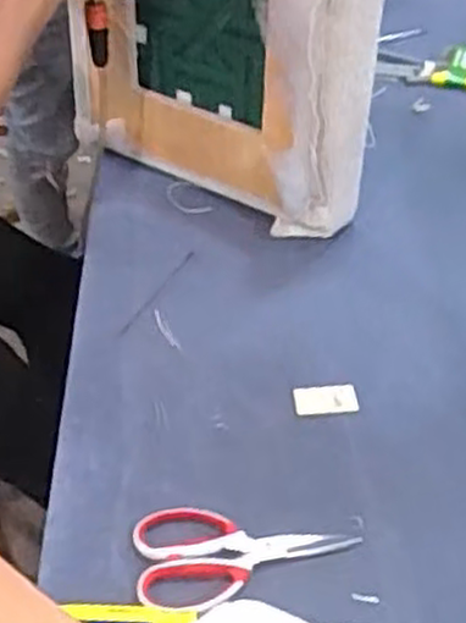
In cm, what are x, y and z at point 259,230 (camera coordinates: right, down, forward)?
(3.4, -10.5, 116.2)

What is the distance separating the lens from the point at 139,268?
112.9cm

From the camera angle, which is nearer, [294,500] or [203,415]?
[294,500]

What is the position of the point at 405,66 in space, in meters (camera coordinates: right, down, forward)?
(0.285, -0.404, 1.491)

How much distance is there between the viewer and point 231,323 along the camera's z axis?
1053mm

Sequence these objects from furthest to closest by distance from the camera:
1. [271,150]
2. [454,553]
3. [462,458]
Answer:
[271,150] → [462,458] → [454,553]

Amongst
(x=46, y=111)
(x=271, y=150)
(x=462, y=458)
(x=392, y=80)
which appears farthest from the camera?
(x=46, y=111)

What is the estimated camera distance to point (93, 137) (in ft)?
4.191

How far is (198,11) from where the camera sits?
111.6cm

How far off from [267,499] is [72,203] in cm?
190.6

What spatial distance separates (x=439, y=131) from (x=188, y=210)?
0.420 meters

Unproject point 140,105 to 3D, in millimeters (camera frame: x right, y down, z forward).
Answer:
(-126, -281, 1226)

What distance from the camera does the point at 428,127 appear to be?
1355mm

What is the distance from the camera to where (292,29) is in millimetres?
979

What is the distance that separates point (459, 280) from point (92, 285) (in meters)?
0.440

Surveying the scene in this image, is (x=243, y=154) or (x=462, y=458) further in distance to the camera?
(x=243, y=154)

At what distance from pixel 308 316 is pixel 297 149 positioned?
8.10 inches

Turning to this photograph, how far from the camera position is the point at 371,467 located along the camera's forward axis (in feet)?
2.841

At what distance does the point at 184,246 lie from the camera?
3.777 feet

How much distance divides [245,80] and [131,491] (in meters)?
0.544

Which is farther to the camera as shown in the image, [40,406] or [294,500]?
[40,406]

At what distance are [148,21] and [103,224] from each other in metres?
0.267

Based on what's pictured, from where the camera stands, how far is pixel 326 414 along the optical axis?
92.0cm
